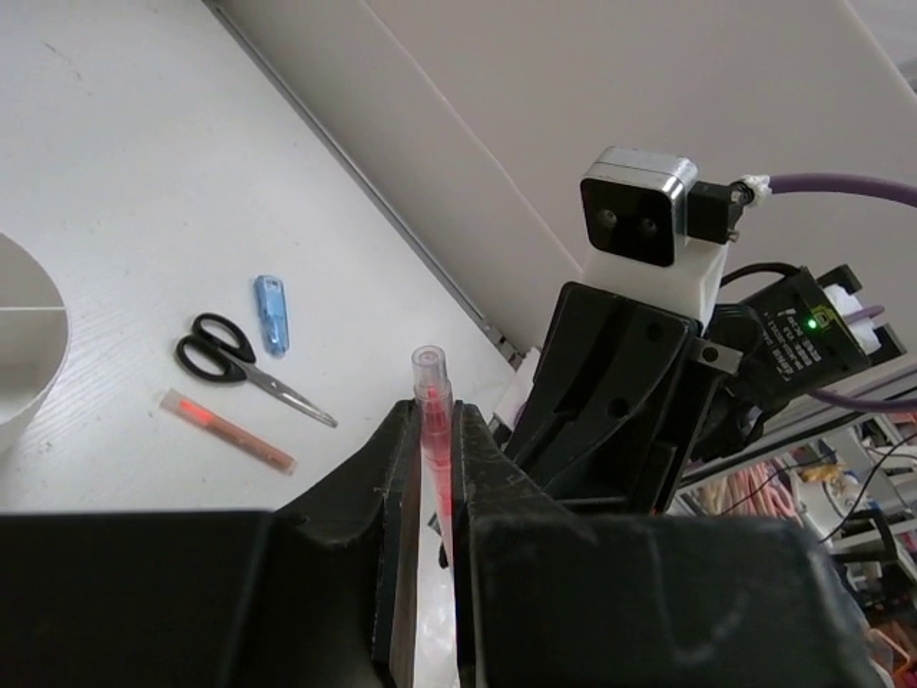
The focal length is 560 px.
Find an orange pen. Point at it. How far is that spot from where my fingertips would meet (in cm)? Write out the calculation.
Where the fingertips would meet: pixel (440, 413), depth ≈ 14.9 cm
Orange pen: pixel (174, 402), depth ≈ 43.0 cm
Forward = object depth - fingertip depth = 43.0 - 14.9 = 28.1 cm
Right of the fingertips ≈ -21.7 cm
Down from the fingertips ≈ 2.2 cm
Distance = √(forward² + right² + down²) = √(28.1² + (-21.7)² + 2.2²) = 35.6 cm
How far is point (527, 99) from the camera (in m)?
0.708
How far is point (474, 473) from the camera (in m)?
0.094
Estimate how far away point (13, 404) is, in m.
0.344
